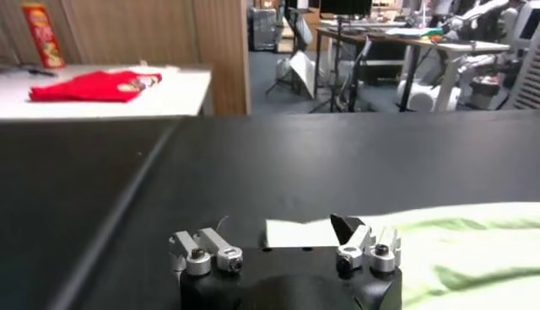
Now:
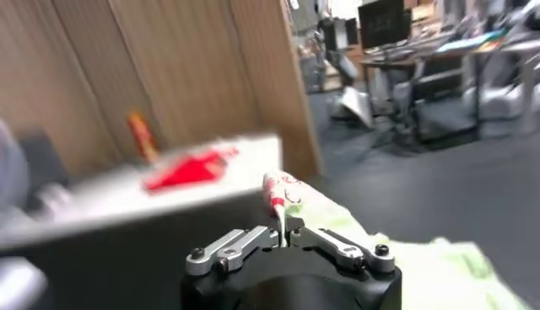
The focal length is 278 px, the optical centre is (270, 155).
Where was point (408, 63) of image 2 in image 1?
[358, 39]
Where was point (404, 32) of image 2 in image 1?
[363, 6]
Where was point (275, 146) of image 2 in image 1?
[205, 81]
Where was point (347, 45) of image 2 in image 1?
[306, 7]
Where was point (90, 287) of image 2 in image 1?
out of view
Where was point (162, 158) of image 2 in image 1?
[68, 71]
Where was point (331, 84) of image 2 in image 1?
[285, 46]
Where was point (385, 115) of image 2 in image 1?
[327, 87]
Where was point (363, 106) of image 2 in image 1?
[309, 74]
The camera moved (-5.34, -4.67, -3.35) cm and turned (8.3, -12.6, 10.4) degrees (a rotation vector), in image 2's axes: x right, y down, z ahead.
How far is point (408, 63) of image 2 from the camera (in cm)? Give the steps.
Same point in image 1: (358, 39)
Lens distortion: small
Corrected for the turn = (358, 39) rotated by (-8.3, 12.6, -10.4) degrees = (403, 56)
Disparity in y = 56 − 63 = -7 px, too small to triangulate
Depth ≈ 202.8 cm
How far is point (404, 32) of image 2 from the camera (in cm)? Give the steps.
Same point in image 1: (363, 6)
Lens distortion: small
Corrected for the turn = (363, 6) rotated by (-8.3, 12.6, -10.4) degrees = (401, 24)
Disparity in y = 24 − 32 = -8 px, too small to triangulate
Depth ≈ 193.5 cm
